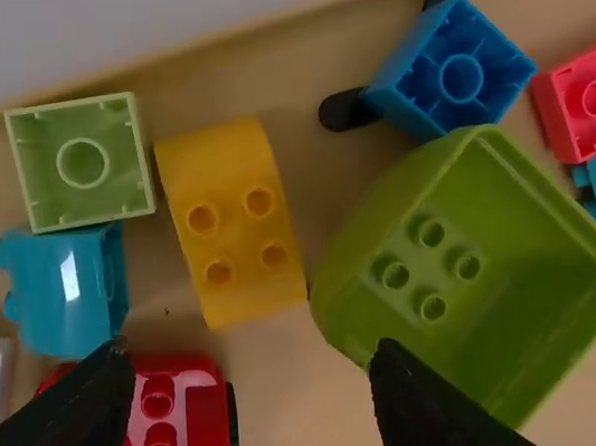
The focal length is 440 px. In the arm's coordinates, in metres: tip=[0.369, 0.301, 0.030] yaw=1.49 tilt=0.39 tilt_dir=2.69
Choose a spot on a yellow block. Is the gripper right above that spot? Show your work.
Yellow block: at (236, 223)
Spot straight below the gripper: (233, 313)
Gap right in the picture ~ 0.001 m
Gap up in the picture ~ 0.027 m
Picture right, in the arm's axes = (cos(yaw), sin(yaw)) = (cos(1.49), sin(1.49)) = (0.081, 0.997)
Picture up, in the arm's axes = (-sin(yaw), cos(yaw)) = (-0.997, 0.081)
Move = gap right * picture right + gap up * picture up = 0.001 * (0.081, 0.997) + 0.027 * (-0.997, 0.081) = (-0.027, 0.003) m
New position = tip + move = (0.369, 0.301) + (-0.027, 0.003) = (0.342, 0.304) m
Length of the move = sqrt((-0.027)**2 + 0.003**2) = 0.027 m
Lined up (within 0.02 m)? 0.027 >= 0.02, so no
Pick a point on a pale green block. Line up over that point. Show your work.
Pale green block: at (82, 161)
Spot straight below the gripper: (233, 313)
Gap right in the picture ~ -0.041 m
Gap up in the picture ~ 0.045 m
Picture right, in the arm's axes = (cos(yaw), sin(yaw)) = (cos(1.49), sin(1.49)) = (0.081, 0.997)
Picture up, in the arm's axes = (-sin(yaw), cos(yaw)) = (-0.997, 0.081)
Move = gap right * picture right + gap up * picture up = -0.041 * (0.081, 0.997) + 0.045 * (-0.997, 0.081) = (-0.048, -0.037) m
New position = tip + move = (0.369, 0.301) + (-0.048, -0.037) = (0.321, 0.264) m
Length of the move = sqrt((-0.048)**2 + (-0.037)**2) = 0.061 m
Lined up before the move (within 0.02 m)? 0.061 >= 0.02, so no
